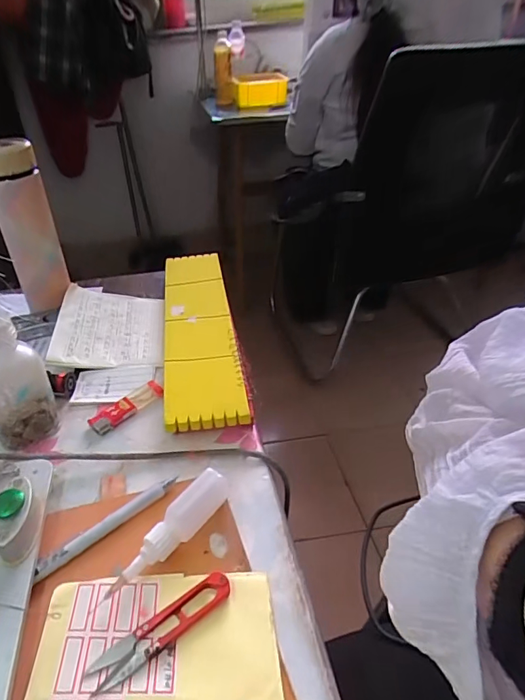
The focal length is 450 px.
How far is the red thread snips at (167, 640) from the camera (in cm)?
29.2
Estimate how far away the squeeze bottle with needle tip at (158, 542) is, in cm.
33.6
